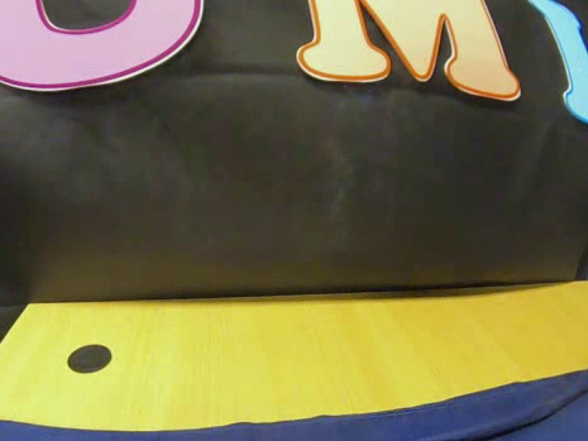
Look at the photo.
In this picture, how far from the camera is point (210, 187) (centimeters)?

46.9 cm

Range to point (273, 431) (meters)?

0.310 m

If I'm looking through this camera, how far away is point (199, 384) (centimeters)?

37.3 cm

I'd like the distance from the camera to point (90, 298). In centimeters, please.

49.8 cm

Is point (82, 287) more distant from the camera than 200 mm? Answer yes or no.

yes

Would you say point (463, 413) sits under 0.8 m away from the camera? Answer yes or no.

yes

